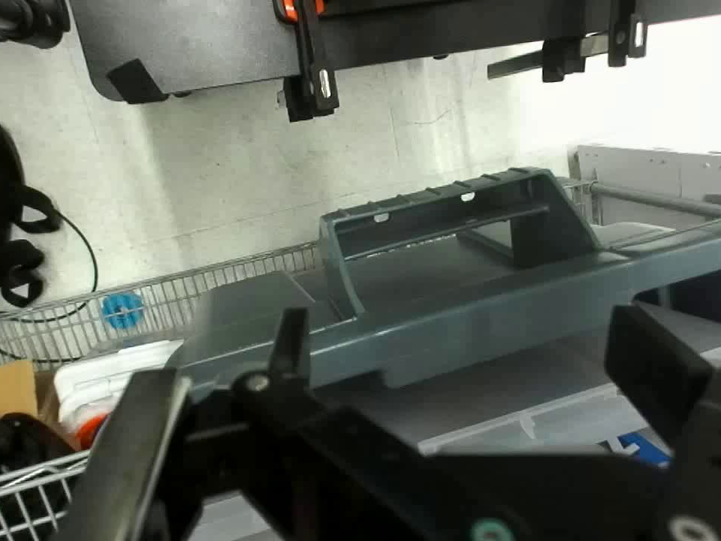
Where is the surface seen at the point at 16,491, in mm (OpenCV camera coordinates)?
(-311, 200, 501)

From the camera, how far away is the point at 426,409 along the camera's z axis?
31.2cm

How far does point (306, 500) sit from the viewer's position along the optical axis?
97mm

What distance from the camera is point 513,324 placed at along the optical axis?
0.254 m

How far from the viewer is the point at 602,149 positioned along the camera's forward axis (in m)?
1.187

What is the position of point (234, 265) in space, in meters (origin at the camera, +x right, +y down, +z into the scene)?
(-0.268, -0.011, 1.173)

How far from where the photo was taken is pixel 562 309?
0.844ft

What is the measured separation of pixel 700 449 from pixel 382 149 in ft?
3.775

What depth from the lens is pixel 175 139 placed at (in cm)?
108.5

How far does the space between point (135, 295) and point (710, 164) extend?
1.095 m

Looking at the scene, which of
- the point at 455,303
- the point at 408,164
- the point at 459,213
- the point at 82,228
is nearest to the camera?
the point at 455,303

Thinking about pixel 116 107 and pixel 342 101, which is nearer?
pixel 116 107

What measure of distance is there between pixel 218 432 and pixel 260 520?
154mm

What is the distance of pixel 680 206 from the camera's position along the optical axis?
3.239 ft

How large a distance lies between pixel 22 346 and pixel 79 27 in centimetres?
93.9

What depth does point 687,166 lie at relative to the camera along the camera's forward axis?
0.971 m

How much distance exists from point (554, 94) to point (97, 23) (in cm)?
109.7

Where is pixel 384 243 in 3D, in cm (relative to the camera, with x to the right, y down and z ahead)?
(1.3, -1.5, 31.0)

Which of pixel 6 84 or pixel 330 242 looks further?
pixel 6 84

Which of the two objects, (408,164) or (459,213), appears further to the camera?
(408,164)

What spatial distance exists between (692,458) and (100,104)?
1144 millimetres

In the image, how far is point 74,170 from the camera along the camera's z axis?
1057mm

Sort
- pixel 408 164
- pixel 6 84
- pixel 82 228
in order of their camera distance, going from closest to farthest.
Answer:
pixel 6 84
pixel 82 228
pixel 408 164
